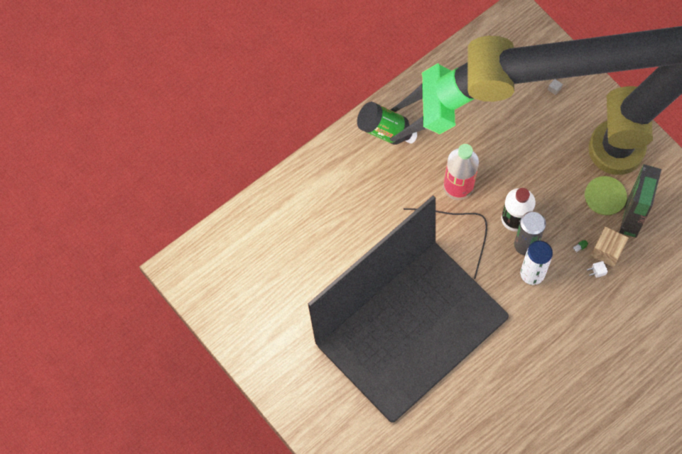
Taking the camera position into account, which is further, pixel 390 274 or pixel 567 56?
pixel 390 274

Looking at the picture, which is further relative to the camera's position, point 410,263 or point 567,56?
point 410,263

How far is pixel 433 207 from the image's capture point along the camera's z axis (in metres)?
3.208

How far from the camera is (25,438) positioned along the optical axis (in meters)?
4.126

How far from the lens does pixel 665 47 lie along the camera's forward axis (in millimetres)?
3000

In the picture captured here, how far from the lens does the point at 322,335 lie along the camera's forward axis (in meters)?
3.252

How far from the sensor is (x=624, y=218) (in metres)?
3.338

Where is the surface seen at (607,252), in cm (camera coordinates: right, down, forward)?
(56.9, 5.5, 331.3)

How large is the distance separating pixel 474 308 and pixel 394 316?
0.567 feet

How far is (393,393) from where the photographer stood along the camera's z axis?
3.236m

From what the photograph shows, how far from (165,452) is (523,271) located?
1283mm

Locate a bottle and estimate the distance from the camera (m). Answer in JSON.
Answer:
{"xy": [461, 172], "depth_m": 3.290}

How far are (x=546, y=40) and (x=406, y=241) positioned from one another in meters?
0.668

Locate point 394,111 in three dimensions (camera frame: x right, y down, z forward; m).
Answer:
(0.118, -0.253, 3.400)

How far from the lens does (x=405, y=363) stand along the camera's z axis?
10.697 ft

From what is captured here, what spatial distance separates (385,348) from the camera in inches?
128.79

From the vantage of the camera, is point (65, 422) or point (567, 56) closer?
point (567, 56)

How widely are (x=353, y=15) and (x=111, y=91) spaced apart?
75.3 centimetres
